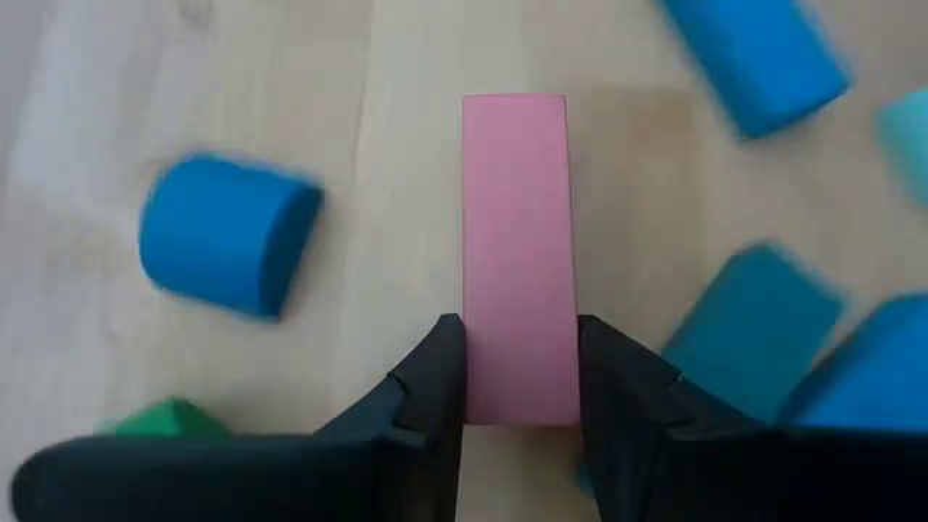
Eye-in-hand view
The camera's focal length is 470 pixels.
The width across the pink block seen at <519, 306> works out to 23 mm.
The longest side of the pink block seen at <519, 306> is approximately 72 mm.
The blue cylinder seen at <229, 210> is at a depth of 104 mm.
The pink block seen at <519, 306> and the blue cylinder seen at <229, 210> are 67 mm apart.
